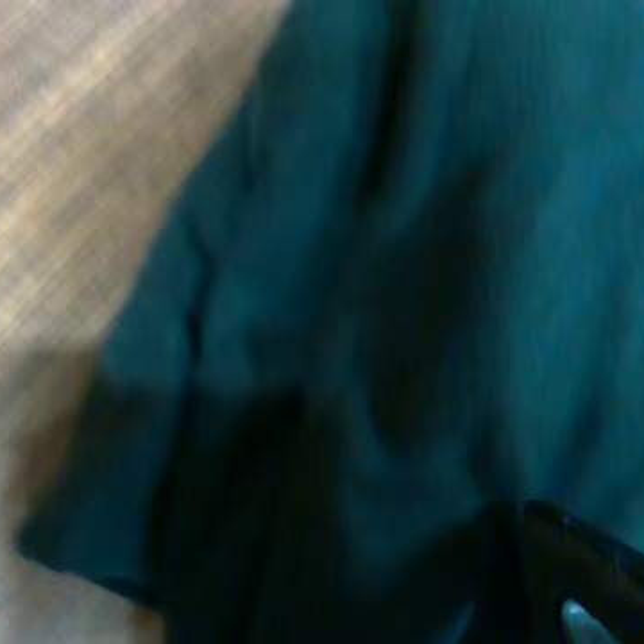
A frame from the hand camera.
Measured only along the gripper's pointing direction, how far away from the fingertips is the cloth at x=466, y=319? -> 1.6 centimeters.
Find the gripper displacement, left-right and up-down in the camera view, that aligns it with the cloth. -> 3.9 centimeters right / 3.0 centimeters up.
